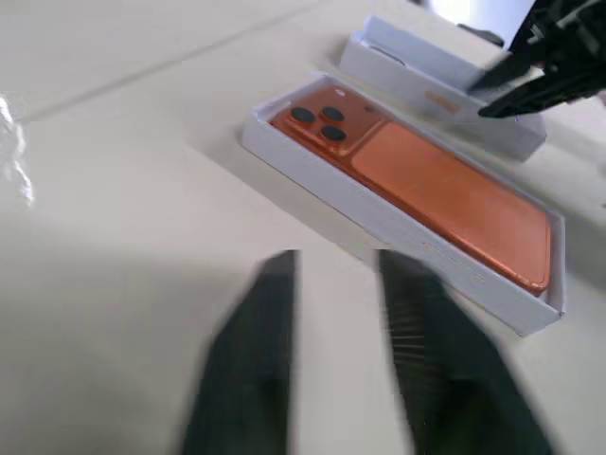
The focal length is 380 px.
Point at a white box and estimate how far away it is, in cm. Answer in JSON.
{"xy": [526, 313], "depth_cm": 17.2}
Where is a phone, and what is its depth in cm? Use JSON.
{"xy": [421, 177], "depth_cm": 20.0}
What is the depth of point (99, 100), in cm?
19.1
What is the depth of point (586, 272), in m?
0.23
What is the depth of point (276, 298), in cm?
7.5
